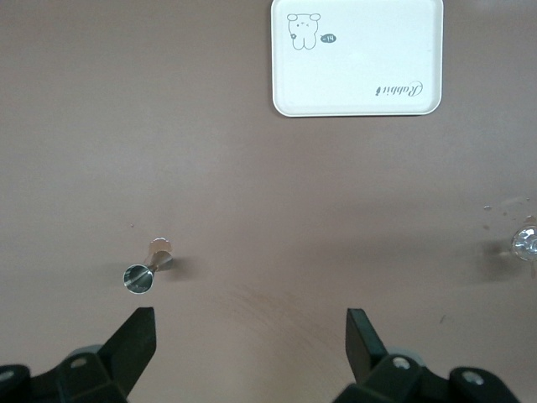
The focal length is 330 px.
What's the remaining forward stroke to the jigger seen at column 138, row 276? Roughly is fine. Roughly 346 mm ahead of the tips.
If the gripper were to line up with the jigger seen at column 138, row 276, would it shift left or right? Left.
